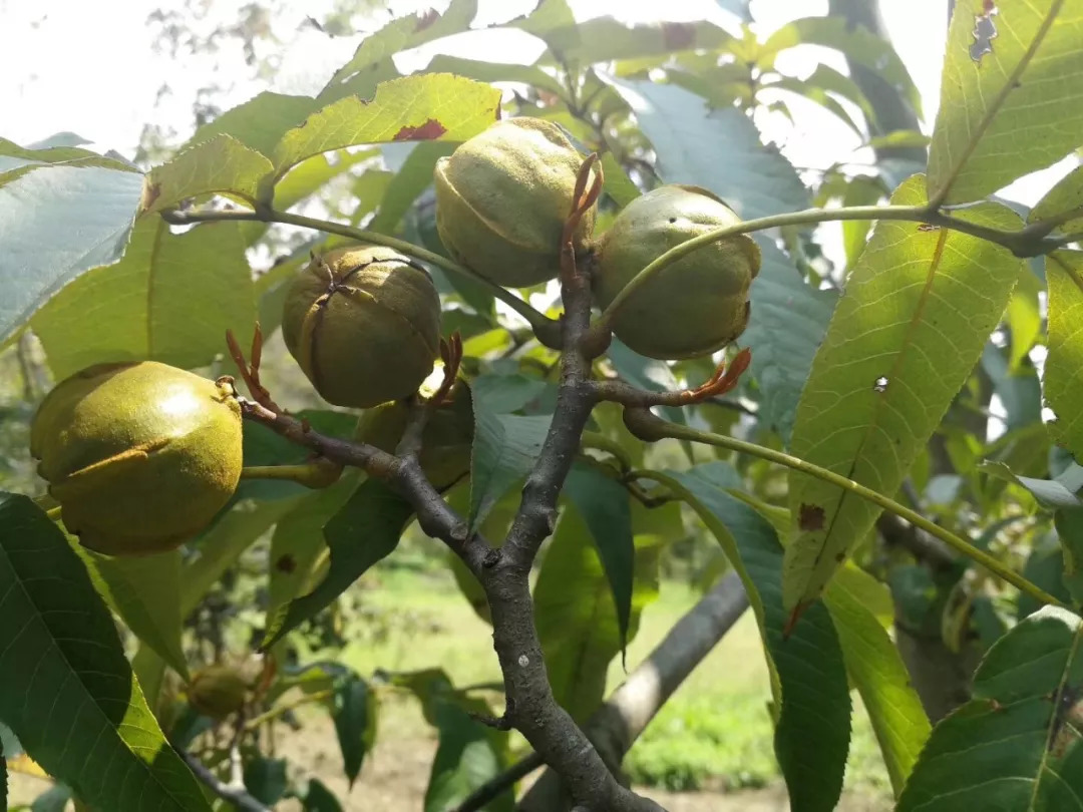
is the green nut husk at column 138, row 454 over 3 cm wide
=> Yep
